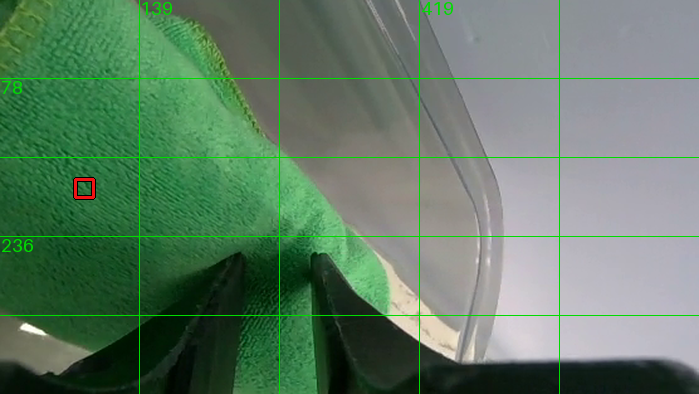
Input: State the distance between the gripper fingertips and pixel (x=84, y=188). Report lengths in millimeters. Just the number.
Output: 67
